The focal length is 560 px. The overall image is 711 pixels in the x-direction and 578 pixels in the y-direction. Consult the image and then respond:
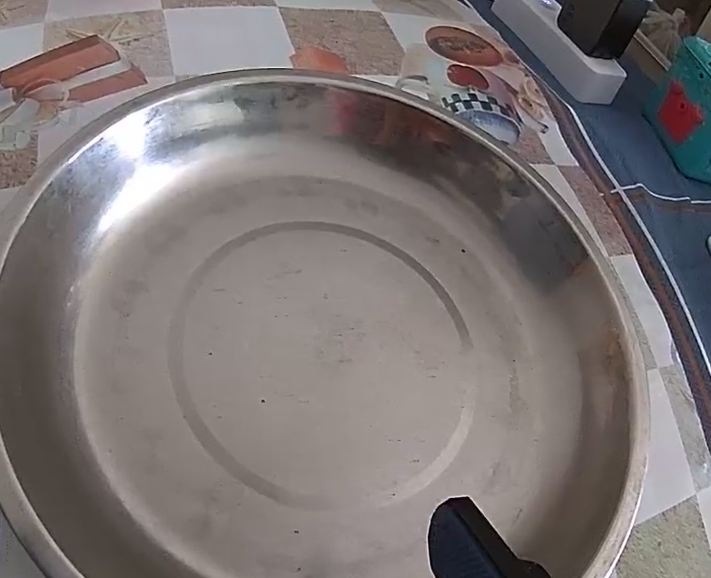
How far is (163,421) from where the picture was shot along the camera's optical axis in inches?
6.61

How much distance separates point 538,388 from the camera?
0.21m

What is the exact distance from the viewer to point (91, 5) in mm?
273

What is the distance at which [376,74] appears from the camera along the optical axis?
0.29 m

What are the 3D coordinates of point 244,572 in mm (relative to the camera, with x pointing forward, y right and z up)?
(150, -30, -85)

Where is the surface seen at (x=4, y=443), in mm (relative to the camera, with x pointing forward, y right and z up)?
(119, -89, -39)

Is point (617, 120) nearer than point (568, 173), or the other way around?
point (568, 173)

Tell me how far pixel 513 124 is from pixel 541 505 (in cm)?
21.2

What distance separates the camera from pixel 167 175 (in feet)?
0.69

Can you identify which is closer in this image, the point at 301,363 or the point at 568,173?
the point at 301,363

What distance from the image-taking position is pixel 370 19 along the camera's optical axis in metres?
0.32

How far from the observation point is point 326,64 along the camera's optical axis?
0.29 meters

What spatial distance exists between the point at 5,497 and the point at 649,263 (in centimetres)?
30.8

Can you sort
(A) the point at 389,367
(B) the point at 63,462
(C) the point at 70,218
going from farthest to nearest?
(A) the point at 389,367, (C) the point at 70,218, (B) the point at 63,462

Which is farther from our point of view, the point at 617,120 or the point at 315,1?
the point at 617,120

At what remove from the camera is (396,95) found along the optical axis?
0.24 m

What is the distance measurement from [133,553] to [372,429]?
9.0cm

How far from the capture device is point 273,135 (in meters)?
0.23

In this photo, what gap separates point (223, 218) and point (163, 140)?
0.131 ft

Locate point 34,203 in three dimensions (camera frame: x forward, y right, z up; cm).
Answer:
(16.2, -10.4, 3.1)

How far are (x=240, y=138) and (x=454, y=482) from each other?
0.524 feet

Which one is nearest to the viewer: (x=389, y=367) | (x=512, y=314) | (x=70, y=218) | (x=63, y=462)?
(x=63, y=462)

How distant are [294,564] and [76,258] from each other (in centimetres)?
12.8
